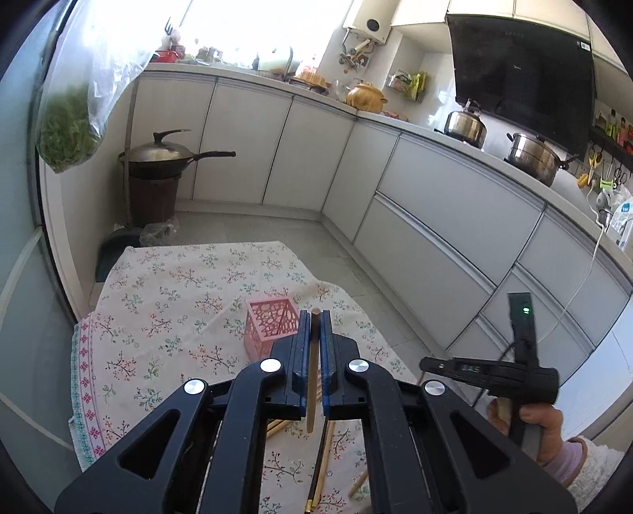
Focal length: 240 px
Give the range difference of the spot at pixel [234, 208] relative to the spot at pixel [298, 116]. (in cm) Answer: The camera's distance to the spot at pixel [234, 208] is greater than its distance to the spot at pixel [298, 116] by 19.1 cm.
dist the spot at pixel [406, 103] to the spot at pixel [298, 116] in cm? Answer: As the crow flies, the spot at pixel [406, 103] to the spot at pixel [298, 116] is 98.2 cm.
The spot at pixel [406, 103] or the spot at pixel [337, 392], which one's closer? Answer: Looking at the spot at pixel [337, 392] and the spot at pixel [406, 103], what sits nearer the lens is the spot at pixel [337, 392].
What's the camera-distance offset of the spot at pixel [310, 138] beyond the spot at pixel [325, 351] in cm? Answer: The depth of the spot at pixel [310, 138] minus the depth of the spot at pixel [325, 351] comes out to 113.3 cm.
what is distance of the spot at pixel [158, 213] to the camera
(in cm) Answer: The estimated depth of the spot at pixel [158, 213] from the camera is 85.8 cm.
